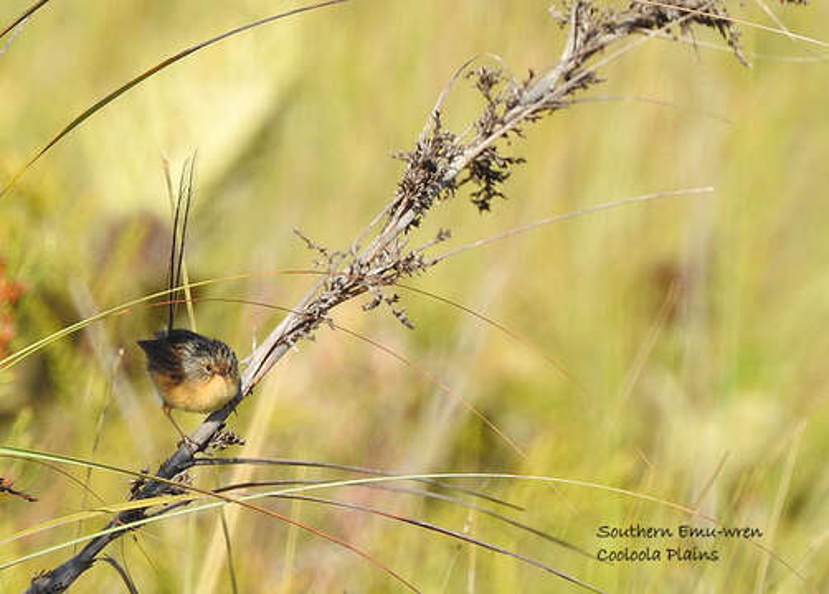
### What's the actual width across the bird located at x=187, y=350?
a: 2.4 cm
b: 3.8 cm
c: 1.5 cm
b

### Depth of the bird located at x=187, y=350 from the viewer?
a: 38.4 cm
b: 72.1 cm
b

